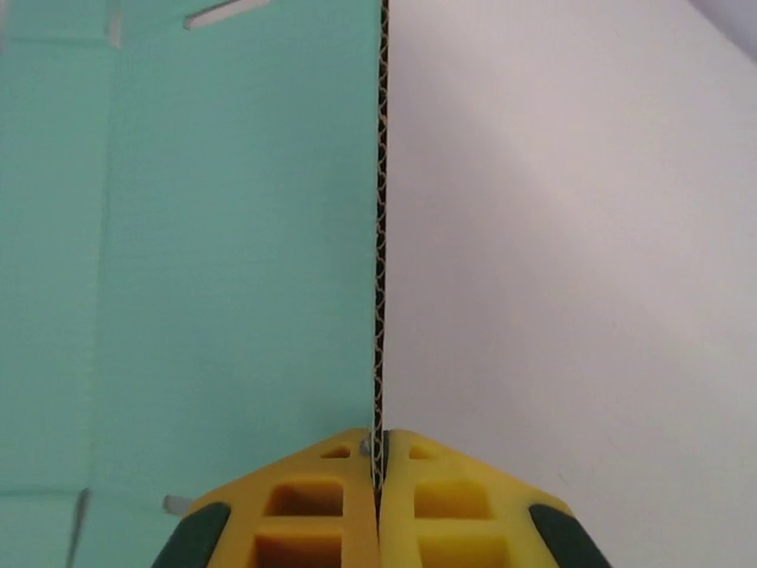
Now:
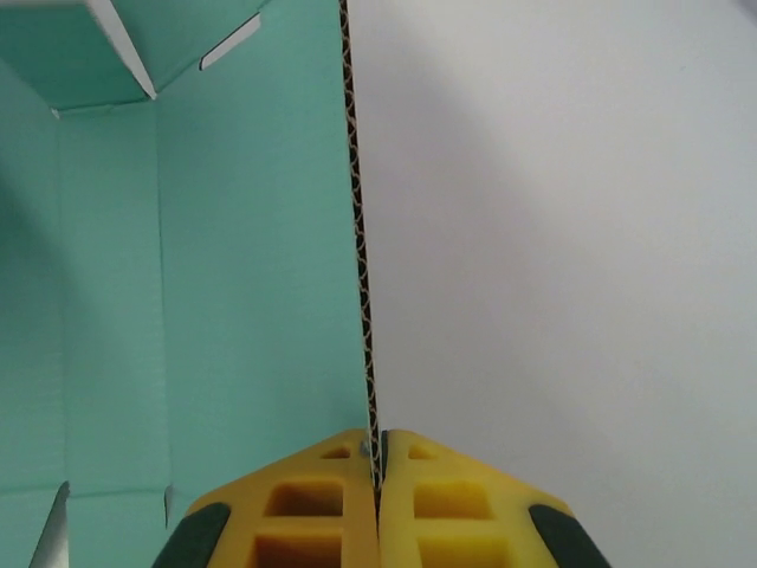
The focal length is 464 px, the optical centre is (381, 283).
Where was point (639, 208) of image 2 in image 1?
[599, 167]
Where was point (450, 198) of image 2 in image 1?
[405, 166]
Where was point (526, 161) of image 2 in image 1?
[481, 125]
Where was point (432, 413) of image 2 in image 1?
[412, 400]
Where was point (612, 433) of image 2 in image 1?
[604, 400]
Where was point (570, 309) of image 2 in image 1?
[545, 274]
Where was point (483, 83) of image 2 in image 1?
[427, 48]
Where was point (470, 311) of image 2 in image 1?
[441, 285]
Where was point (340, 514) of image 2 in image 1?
on the gripper
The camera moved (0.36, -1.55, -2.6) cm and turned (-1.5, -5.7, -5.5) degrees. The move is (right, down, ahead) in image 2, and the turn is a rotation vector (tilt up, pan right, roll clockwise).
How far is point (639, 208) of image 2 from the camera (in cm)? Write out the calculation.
Match in image 1: (599, 167)
Lens distortion: small
Without the rotation = (599, 167) rotated by (1.5, 5.7, 5.5) degrees = (672, 172)
Disparity in y = 172 - 208 = -36 px
Pixels from centre = 172 - 283 = -111 px
Depth = (focal length * move down - pixels from centre * move ahead) / disparity = (464 * (-1.55) - (-111) * (-2.6)) / (-36) = (-719.2 - 288.6) / (-36) = -1007.8 / (-36) = 28.0 cm
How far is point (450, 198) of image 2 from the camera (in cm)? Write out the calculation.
Match in image 1: (405, 166)
Lens distortion: small
Without the rotation = (405, 166) rotated by (1.5, 5.7, 5.5) degrees = (464, 157)
Disparity in y = 157 - 198 = -41 px
Pixels from centre = 157 - 283 = -126 px
Depth = (focal length * move down - pixels from centre * move ahead) / disparity = (464 * (-1.55) - (-126) * (-2.6)) / (-41) = (-719.2 - 327.6) / (-41) = -1046.8 / (-41) = 25.5 cm
